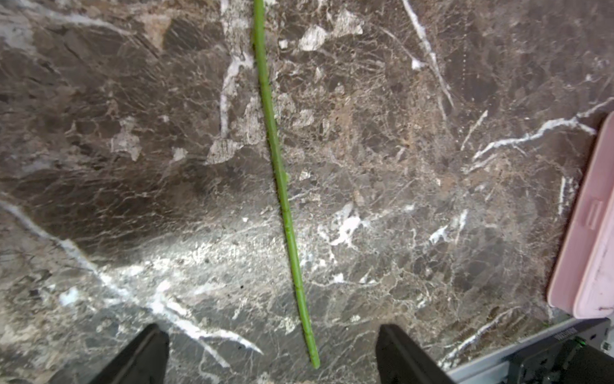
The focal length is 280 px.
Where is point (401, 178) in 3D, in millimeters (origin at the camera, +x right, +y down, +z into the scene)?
(66, -10, 209)

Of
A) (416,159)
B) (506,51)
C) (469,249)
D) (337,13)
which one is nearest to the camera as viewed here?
(337,13)

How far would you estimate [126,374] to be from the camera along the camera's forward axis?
0.064 m

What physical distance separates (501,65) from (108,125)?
0.277 metres

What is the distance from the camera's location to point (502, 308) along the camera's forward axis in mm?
313

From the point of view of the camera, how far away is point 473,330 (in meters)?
0.296

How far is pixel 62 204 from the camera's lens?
0.369ft

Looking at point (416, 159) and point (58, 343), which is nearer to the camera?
point (58, 343)

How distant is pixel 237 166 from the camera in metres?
0.148

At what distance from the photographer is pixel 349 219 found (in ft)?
0.635

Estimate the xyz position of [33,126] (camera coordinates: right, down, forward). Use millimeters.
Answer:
(-116, -26, 102)

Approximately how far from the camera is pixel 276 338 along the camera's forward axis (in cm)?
18.5

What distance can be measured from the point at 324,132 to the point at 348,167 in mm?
29

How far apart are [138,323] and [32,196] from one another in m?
0.078

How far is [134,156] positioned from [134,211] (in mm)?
26

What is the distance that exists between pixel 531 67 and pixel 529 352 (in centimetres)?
28.2

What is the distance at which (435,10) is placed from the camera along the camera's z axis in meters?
0.193

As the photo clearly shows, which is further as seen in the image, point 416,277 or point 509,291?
point 509,291

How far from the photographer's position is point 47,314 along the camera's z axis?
0.118m

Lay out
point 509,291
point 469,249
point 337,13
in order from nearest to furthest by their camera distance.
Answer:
point 337,13 → point 469,249 → point 509,291

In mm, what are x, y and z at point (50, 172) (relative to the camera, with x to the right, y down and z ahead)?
(-113, -8, 108)

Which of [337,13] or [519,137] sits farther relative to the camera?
[519,137]

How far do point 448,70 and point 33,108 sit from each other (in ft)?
0.803
